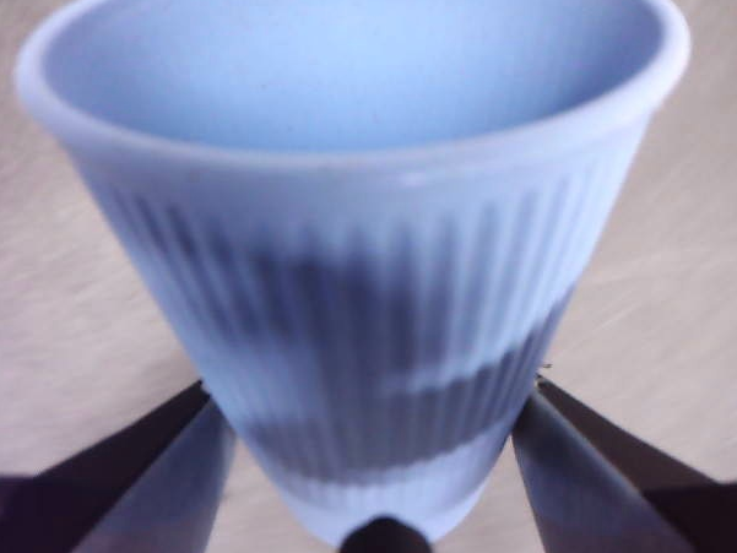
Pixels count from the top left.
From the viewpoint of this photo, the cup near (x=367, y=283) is 6.0 centimeters away.
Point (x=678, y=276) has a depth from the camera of 35.8 centimeters.
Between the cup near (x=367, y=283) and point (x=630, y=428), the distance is 32.9 centimeters.
